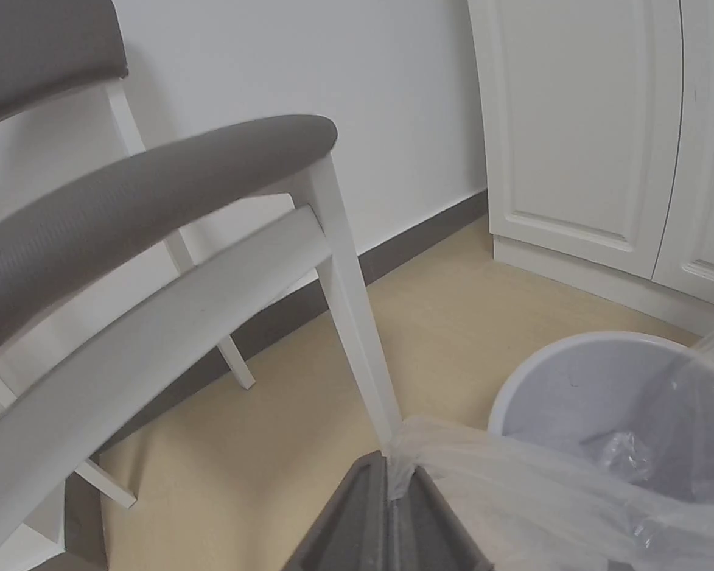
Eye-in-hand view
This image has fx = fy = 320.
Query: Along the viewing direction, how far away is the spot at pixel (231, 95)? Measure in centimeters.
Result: Approximately 52.0 cm
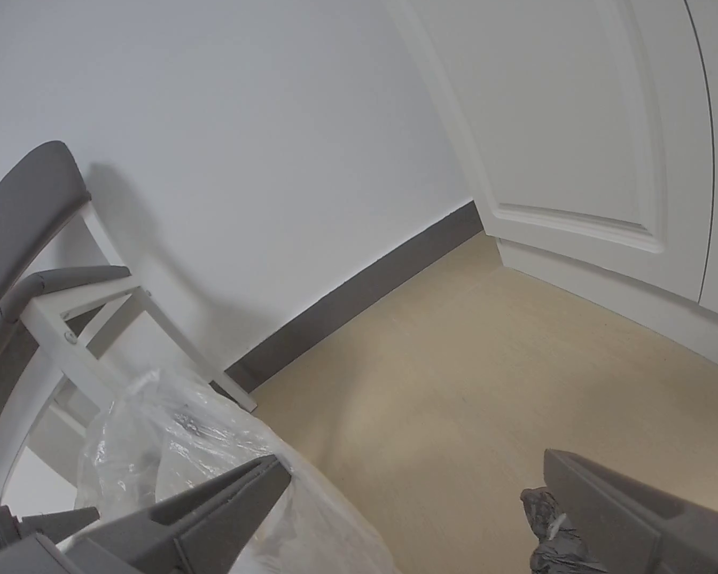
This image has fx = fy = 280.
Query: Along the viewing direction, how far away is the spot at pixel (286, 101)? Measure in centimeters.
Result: Approximately 55.4 cm
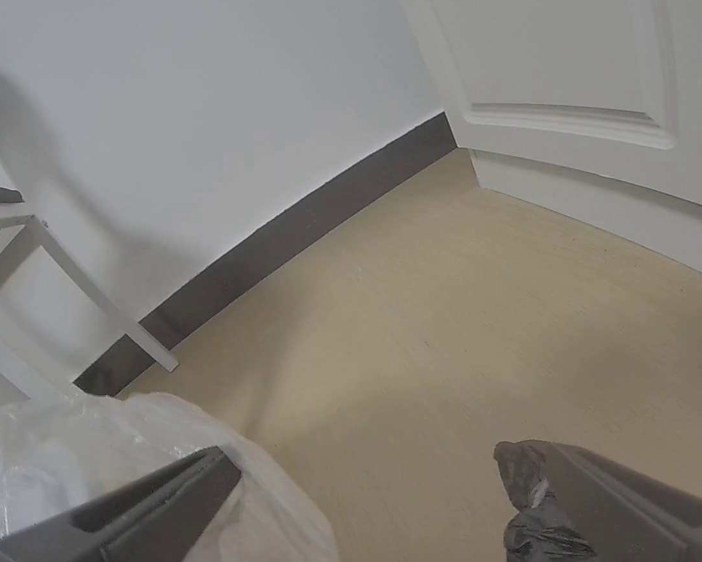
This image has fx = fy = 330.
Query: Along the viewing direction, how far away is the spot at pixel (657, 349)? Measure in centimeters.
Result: Approximately 21.6 cm
